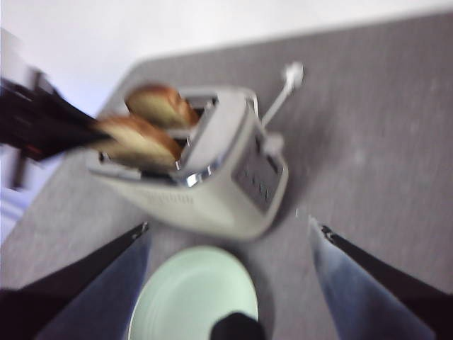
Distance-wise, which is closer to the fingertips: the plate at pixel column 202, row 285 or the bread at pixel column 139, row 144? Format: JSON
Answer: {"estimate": "bread"}
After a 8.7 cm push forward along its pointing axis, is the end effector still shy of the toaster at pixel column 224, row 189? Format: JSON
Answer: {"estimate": true}
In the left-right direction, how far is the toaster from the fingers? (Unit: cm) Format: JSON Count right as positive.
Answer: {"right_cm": -0.9}
